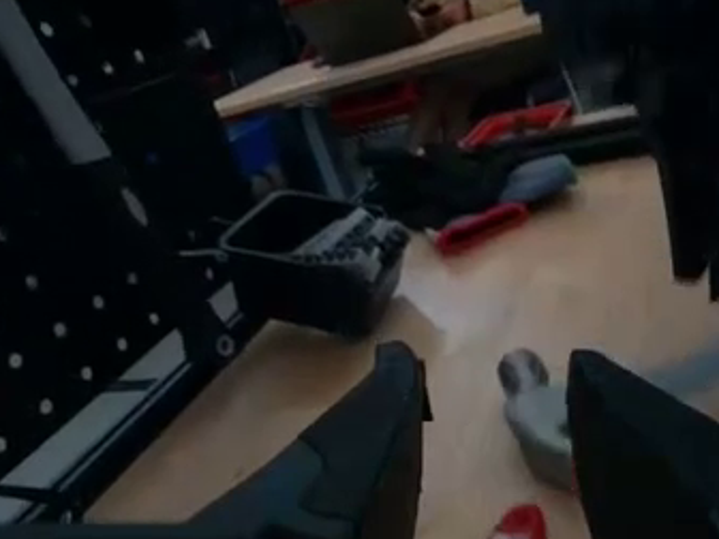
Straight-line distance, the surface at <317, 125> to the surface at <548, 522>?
262.0 cm
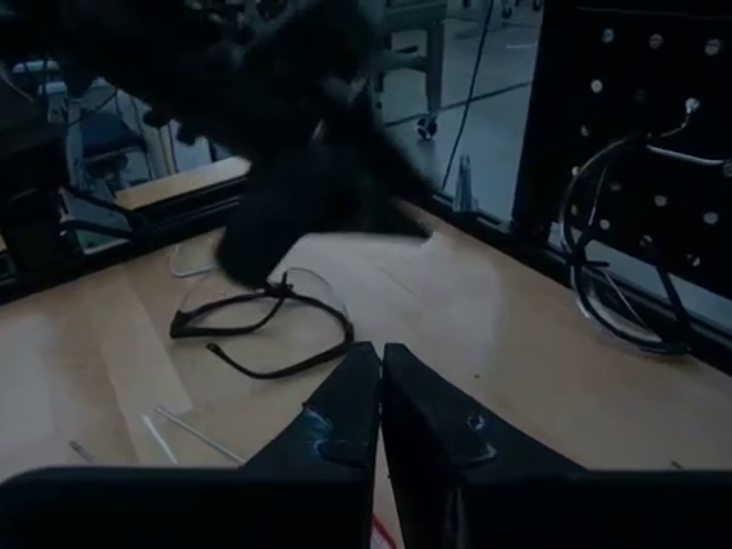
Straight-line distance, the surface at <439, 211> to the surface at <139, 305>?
30.6 cm
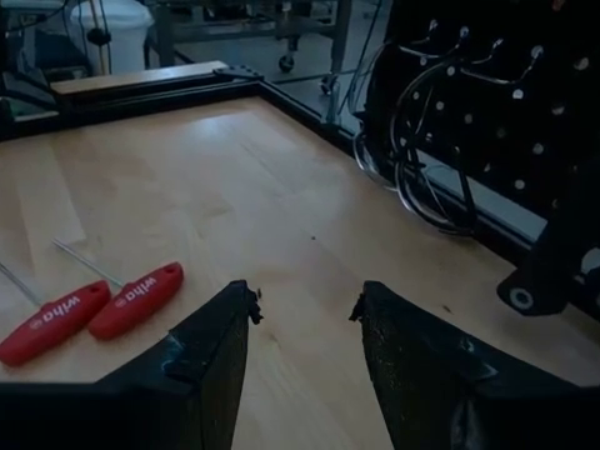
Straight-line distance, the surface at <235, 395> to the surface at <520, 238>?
33.2 cm
